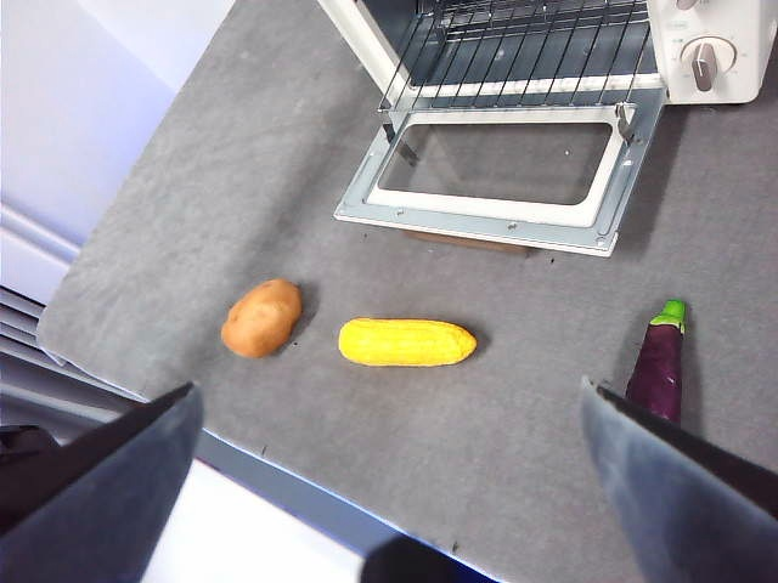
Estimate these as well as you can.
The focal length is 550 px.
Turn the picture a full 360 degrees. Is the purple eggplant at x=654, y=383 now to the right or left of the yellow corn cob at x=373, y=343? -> Right
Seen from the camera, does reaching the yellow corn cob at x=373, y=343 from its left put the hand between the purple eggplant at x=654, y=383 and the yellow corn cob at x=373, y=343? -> No
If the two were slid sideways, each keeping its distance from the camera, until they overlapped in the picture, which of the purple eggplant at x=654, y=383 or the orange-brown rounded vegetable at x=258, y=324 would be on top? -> The purple eggplant
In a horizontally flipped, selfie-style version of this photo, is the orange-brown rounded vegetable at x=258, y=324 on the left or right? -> Right
